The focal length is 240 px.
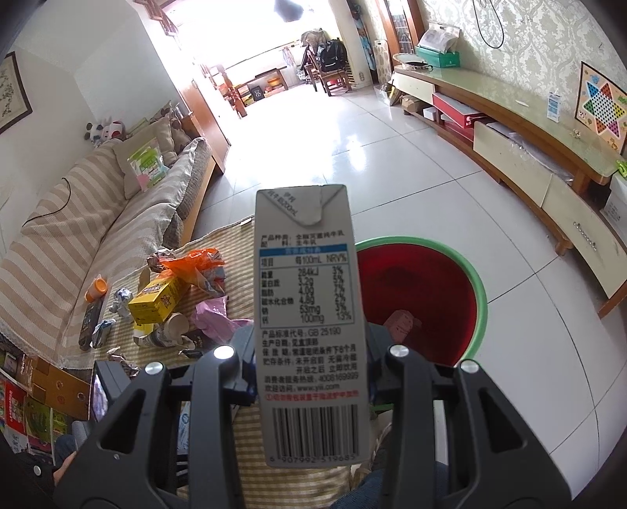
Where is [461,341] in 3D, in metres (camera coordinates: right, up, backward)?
(0.211, -0.136, -0.274)

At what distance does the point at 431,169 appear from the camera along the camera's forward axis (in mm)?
1073

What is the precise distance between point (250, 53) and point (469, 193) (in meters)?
4.229

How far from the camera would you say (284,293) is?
8.0cm

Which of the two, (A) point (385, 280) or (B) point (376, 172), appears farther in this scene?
(B) point (376, 172)

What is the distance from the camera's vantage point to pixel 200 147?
4.779ft

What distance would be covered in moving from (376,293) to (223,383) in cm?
39.9

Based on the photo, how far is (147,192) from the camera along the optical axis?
1.156 metres

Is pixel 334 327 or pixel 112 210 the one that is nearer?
pixel 334 327

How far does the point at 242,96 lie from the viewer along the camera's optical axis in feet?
11.928

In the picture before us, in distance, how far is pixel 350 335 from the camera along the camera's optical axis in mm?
74

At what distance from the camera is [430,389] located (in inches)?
2.22

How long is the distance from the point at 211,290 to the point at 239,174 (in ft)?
5.100

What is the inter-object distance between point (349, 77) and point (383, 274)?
2859mm

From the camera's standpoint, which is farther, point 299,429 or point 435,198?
point 435,198

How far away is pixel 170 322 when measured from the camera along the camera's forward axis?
0.966 feet

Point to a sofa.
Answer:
(78, 219)

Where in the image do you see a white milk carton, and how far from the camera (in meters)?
(309, 313), 0.077 meters

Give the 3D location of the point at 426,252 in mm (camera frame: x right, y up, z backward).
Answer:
(176, -11, -342)
